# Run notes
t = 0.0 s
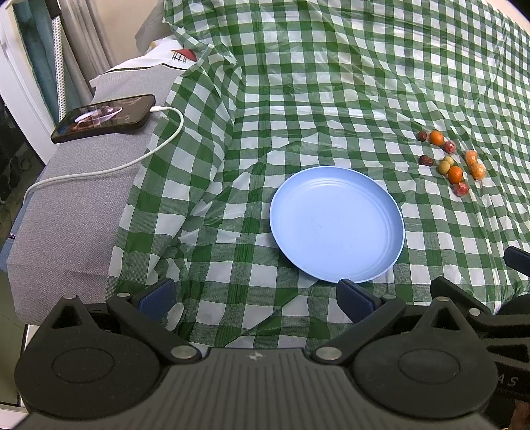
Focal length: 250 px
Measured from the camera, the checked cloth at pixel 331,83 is 52 cm away.
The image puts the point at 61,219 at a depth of 19 cm.
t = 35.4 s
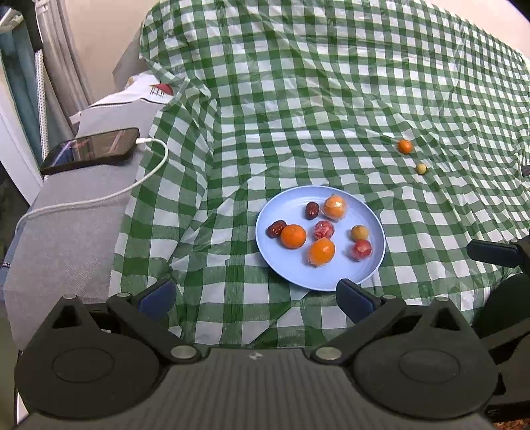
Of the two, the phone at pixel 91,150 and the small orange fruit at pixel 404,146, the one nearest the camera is the phone.
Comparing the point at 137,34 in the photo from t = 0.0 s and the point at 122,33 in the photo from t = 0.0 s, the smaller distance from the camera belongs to the point at 137,34 in the photo from t = 0.0 s.
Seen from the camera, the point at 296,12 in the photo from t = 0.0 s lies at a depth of 44 cm.
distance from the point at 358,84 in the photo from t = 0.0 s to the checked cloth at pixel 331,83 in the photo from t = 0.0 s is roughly 7 cm
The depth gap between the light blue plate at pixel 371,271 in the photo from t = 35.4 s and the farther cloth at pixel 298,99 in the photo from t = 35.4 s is 28 cm.
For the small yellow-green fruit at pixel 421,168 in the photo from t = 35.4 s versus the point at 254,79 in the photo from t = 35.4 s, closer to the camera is the small yellow-green fruit at pixel 421,168 in the photo from t = 35.4 s.
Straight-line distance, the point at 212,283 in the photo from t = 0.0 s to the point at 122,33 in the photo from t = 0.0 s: 97 cm.
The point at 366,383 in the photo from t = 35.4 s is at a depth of 4 cm.
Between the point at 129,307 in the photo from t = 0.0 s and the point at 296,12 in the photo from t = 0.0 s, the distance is 66 cm.
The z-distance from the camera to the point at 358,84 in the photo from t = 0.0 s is 51 cm.
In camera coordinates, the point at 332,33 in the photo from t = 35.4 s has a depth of 51 cm.
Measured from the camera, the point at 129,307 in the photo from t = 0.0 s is 8 cm away.
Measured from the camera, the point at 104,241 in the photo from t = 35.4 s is 22 cm away.
